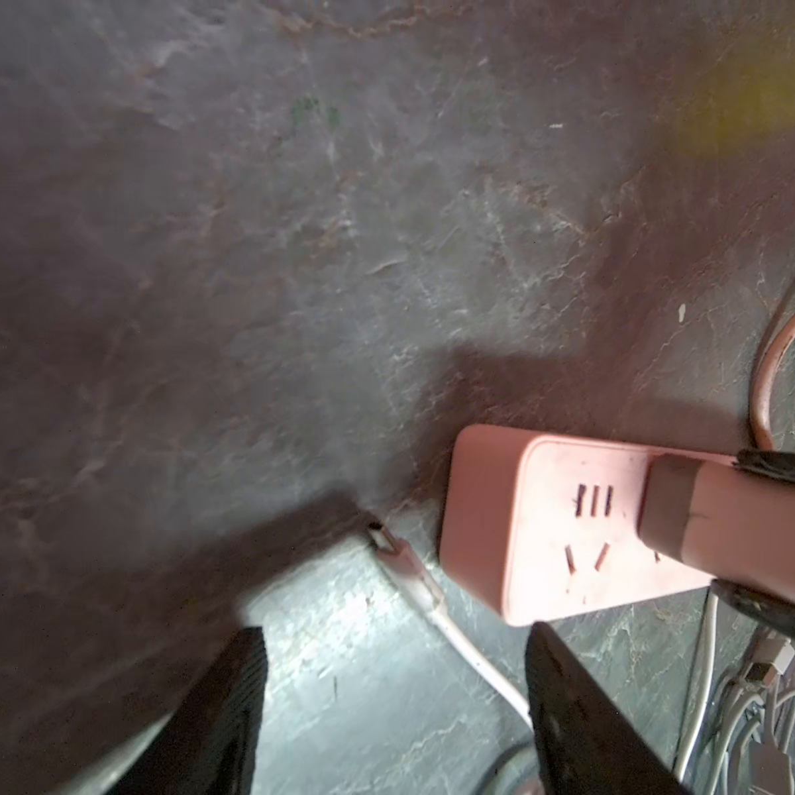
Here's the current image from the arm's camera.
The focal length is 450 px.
Query: From this vantage point, how far off is the pink power strip at x=542, y=548 in metres? Format: JSON
Result: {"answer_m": 0.108}
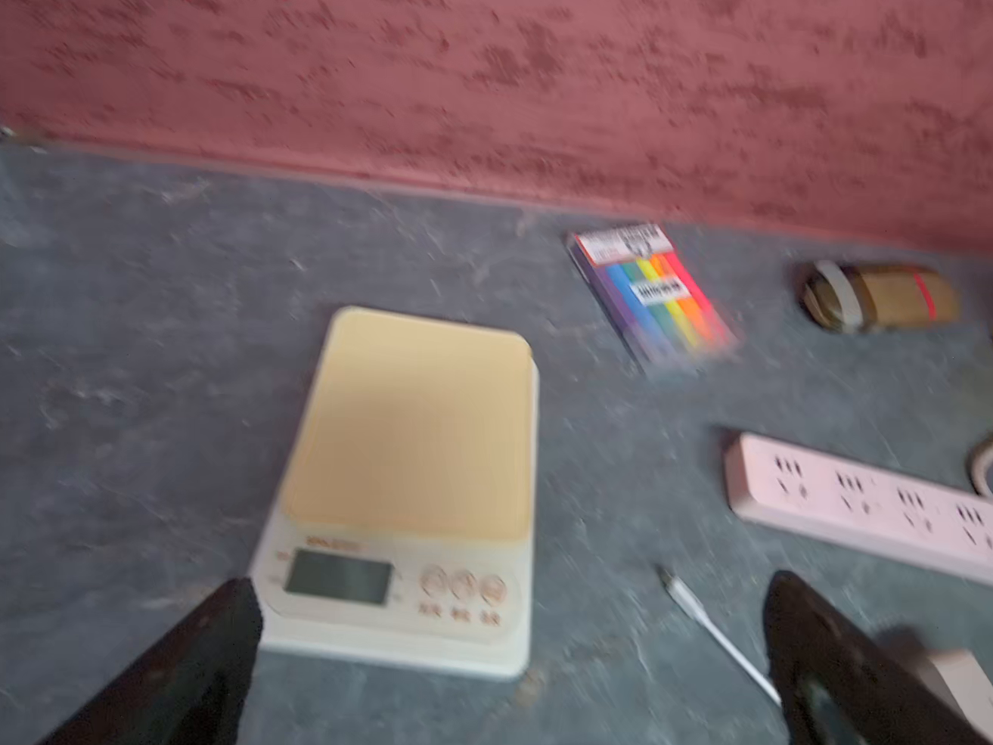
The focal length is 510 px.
Query: From this vantage point, how far off is the pink power strip at x=854, y=505 in metres? Format: JSON
Result: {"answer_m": 0.321}
